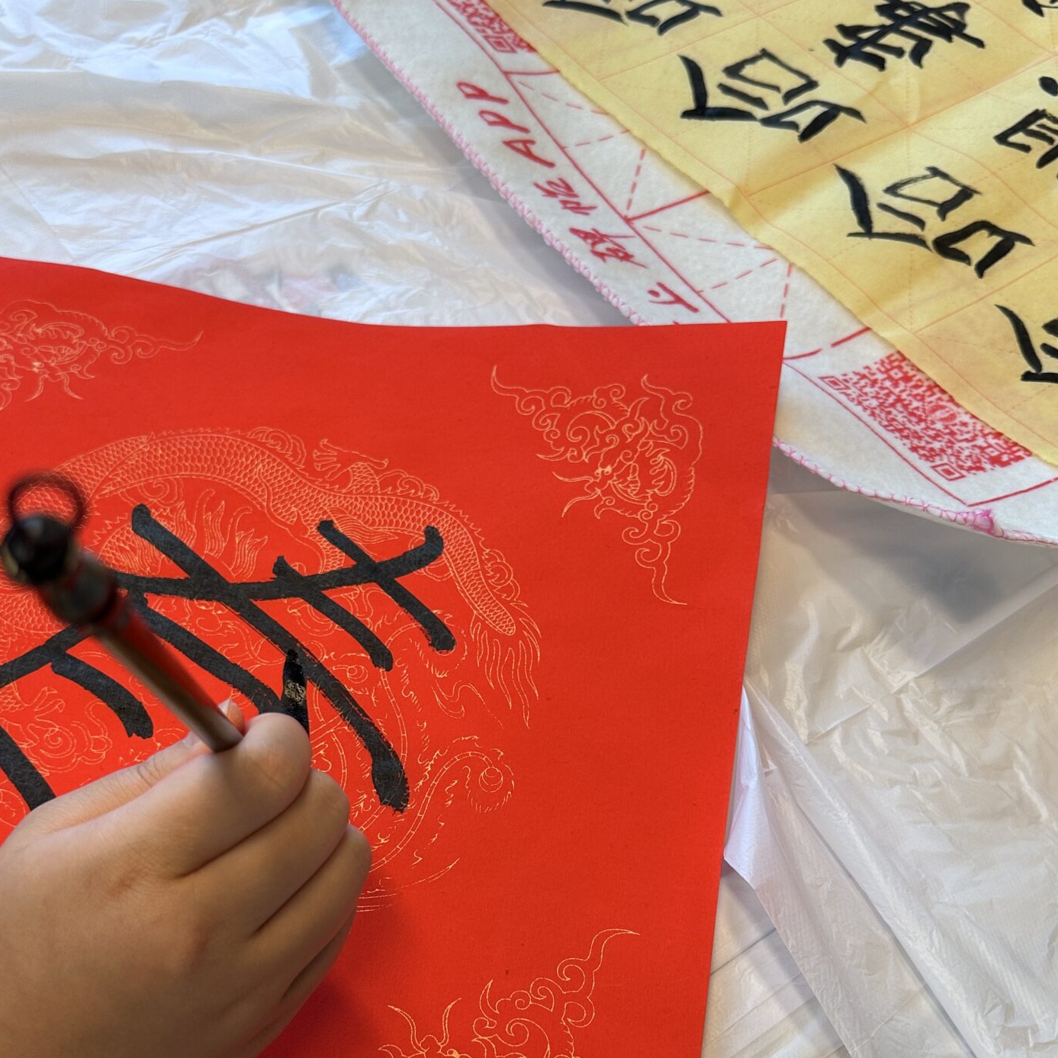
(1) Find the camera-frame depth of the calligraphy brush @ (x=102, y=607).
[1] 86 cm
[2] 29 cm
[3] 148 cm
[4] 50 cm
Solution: 4
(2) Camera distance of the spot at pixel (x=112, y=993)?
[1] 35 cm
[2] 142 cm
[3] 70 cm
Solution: 3
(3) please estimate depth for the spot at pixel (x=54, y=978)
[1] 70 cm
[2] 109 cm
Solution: 1
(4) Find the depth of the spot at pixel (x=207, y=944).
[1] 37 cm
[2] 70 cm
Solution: 2
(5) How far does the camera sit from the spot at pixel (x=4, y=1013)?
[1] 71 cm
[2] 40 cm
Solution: 1
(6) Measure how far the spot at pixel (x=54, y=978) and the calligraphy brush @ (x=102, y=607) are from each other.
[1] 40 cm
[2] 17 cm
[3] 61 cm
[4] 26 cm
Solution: 4
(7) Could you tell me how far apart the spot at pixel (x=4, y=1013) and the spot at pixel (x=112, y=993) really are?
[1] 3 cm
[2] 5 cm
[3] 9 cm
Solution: 2
